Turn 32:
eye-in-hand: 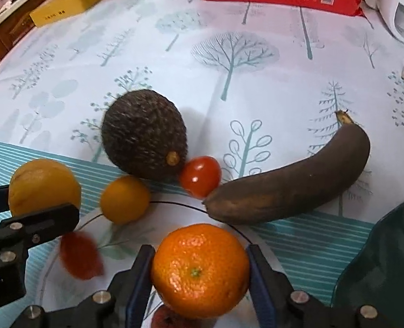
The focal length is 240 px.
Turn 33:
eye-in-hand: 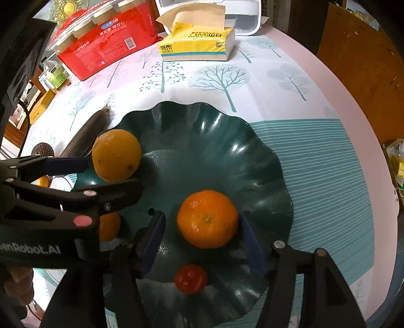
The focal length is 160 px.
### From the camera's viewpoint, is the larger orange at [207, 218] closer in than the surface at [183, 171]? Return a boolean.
True

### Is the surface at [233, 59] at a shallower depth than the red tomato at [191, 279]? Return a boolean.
False

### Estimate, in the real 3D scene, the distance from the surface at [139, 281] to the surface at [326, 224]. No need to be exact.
8 inches

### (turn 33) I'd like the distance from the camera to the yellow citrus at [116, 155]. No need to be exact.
5 inches

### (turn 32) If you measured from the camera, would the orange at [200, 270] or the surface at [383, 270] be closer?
The orange at [200, 270]

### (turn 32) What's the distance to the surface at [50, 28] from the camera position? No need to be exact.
16 inches

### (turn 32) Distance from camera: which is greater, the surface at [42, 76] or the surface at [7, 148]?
The surface at [42, 76]

